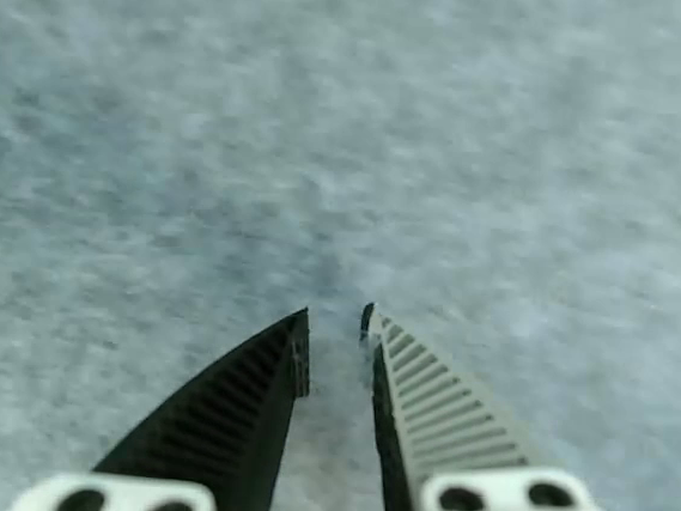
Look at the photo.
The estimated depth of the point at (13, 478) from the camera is 144 millimeters.
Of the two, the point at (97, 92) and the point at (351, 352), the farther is the point at (351, 352).
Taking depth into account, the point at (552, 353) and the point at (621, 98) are 62 millimeters apart.
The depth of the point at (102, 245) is 114 millimeters.
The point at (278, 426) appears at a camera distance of 105 millimeters.
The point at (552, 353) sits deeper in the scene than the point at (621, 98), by 29 millimeters.
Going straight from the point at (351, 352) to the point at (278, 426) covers 31 millimeters.
